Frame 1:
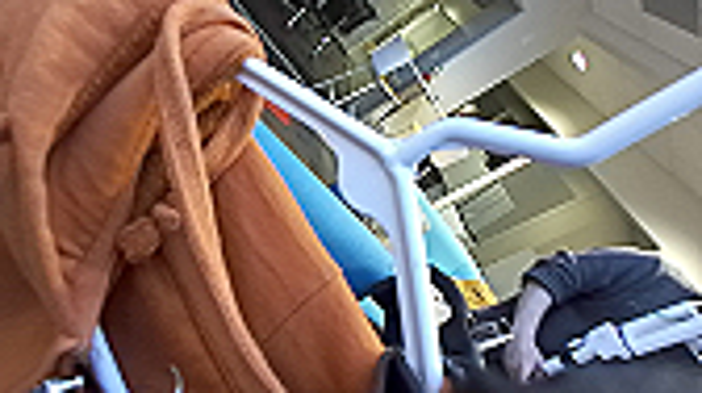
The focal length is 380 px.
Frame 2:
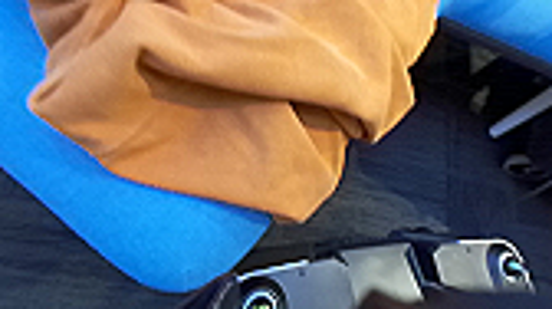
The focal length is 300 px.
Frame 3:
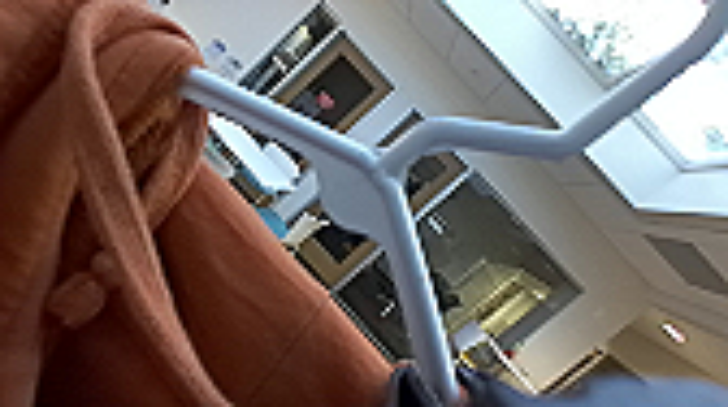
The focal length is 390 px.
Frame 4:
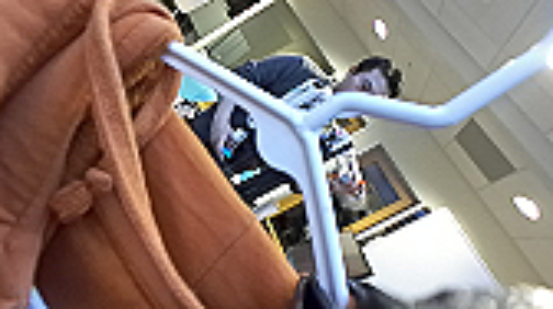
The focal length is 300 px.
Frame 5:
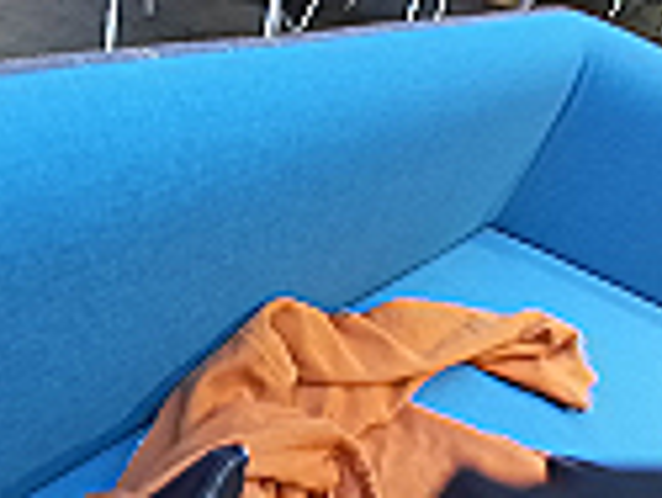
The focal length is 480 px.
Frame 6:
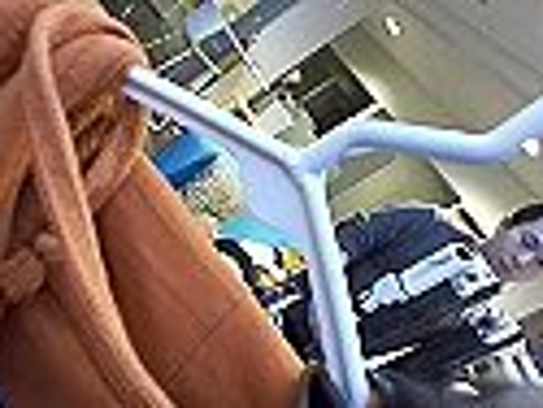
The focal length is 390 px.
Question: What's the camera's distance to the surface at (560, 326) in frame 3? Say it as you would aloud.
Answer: three hundred sixty-nine centimetres

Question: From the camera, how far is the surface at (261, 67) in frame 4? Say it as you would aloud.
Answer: one hundred nine centimetres

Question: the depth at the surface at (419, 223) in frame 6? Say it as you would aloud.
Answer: one hundred ten centimetres

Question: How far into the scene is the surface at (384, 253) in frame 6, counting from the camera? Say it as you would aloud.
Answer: one hundred ten centimetres

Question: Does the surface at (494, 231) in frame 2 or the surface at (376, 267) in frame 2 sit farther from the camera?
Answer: the surface at (494, 231) in frame 2

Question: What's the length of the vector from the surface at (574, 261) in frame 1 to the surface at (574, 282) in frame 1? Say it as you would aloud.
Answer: six centimetres

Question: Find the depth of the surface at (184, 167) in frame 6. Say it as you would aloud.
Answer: one hundred seventy-three centimetres

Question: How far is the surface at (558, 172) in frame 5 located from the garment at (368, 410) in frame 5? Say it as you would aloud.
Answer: fifty-five centimetres

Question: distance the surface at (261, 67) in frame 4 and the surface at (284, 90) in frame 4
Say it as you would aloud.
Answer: twelve centimetres

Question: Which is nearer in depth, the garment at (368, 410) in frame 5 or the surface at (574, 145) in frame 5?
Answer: the garment at (368, 410) in frame 5

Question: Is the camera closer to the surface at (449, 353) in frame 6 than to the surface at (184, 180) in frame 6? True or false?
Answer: true

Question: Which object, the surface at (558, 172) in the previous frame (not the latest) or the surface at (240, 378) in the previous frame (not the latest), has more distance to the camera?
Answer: the surface at (558, 172) in the previous frame (not the latest)

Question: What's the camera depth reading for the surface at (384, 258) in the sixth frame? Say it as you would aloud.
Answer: one hundred ten centimetres

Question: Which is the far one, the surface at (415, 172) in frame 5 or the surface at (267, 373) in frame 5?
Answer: the surface at (415, 172) in frame 5

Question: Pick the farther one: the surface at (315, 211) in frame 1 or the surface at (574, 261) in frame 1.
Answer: the surface at (574, 261) in frame 1

